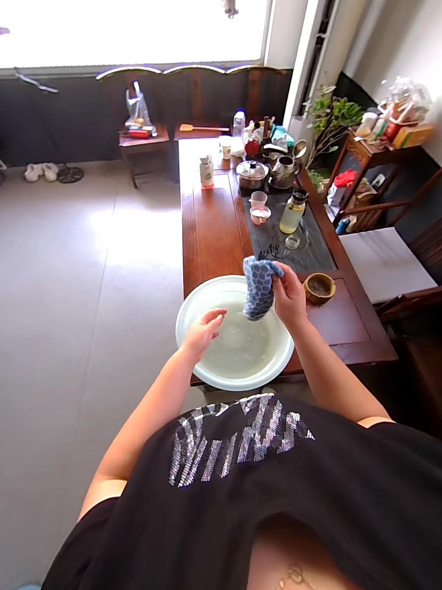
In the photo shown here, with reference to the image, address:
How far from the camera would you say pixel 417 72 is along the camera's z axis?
1.22 metres

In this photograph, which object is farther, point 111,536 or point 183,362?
point 183,362

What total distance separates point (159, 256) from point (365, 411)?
1.69 metres

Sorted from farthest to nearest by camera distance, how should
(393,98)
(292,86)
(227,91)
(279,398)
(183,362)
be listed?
(227,91), (292,86), (393,98), (183,362), (279,398)

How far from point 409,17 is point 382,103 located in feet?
1.67

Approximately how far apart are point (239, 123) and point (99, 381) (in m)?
1.80

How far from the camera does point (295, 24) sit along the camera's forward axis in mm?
1489

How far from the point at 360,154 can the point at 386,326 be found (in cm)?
117.1

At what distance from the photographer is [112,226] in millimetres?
1961

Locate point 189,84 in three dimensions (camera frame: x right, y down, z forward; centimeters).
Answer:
(-27.2, -182.2, 181.2)

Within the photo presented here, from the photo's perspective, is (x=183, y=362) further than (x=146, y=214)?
No

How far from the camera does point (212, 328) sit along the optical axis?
482mm

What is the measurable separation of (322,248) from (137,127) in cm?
191.6

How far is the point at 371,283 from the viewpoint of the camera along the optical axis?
1.32m

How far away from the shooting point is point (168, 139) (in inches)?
74.92

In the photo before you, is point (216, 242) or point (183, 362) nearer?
point (183, 362)

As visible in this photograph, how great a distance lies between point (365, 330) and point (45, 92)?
9.435ft

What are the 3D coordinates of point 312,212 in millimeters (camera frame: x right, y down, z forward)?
(477, -428, 1087)

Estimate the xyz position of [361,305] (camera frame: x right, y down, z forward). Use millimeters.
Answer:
(564, 44, 841)

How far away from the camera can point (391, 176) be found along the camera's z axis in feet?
4.70

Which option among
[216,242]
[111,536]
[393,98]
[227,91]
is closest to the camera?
[111,536]

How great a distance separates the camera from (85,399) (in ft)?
4.20

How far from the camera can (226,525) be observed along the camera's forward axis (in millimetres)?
202
